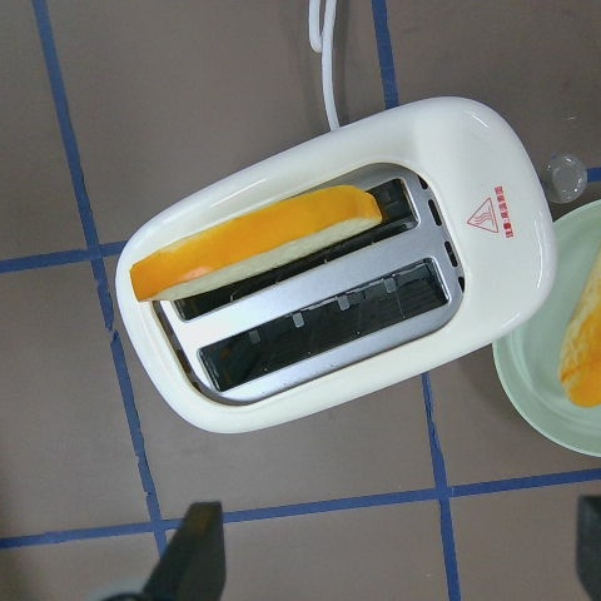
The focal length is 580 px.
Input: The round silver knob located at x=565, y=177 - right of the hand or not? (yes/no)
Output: yes
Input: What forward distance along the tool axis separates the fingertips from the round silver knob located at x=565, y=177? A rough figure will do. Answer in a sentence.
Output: In the gripper's forward direction, the gap from the tips to the round silver knob located at x=565, y=177 measures 6 in.
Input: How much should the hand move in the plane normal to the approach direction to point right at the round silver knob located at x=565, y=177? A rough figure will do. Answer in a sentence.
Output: To line the gripper up with the round silver knob located at x=565, y=177 in its own frame, it should move 4 in to the right and 4 in up.
